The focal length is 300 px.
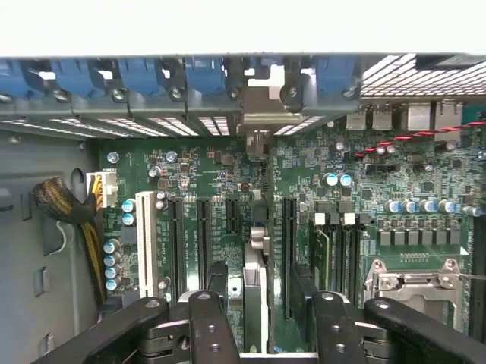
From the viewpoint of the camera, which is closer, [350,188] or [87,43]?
[87,43]

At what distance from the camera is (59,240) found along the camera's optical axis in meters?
0.175

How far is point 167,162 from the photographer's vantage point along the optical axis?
0.214m

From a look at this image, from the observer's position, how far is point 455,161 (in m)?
0.216

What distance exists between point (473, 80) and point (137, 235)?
21.4cm

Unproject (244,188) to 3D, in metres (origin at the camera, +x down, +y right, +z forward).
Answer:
(0.001, 0.002, 0.214)

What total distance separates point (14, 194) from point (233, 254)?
0.137 m

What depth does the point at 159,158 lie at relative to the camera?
0.214m

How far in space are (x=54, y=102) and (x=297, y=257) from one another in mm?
179

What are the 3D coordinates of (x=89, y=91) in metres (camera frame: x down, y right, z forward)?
(-0.031, -0.050, 0.097)

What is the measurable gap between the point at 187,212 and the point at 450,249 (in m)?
0.199

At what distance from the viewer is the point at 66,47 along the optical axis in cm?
6.3

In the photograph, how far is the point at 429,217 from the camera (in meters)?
0.221

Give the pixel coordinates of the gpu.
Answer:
[256,265]

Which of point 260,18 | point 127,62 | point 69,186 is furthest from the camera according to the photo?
point 69,186

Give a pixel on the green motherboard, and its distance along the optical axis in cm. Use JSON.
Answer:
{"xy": [380, 188], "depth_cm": 21.8}

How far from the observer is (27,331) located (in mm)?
150

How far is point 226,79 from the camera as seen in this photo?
0.104 meters

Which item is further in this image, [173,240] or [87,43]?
[173,240]
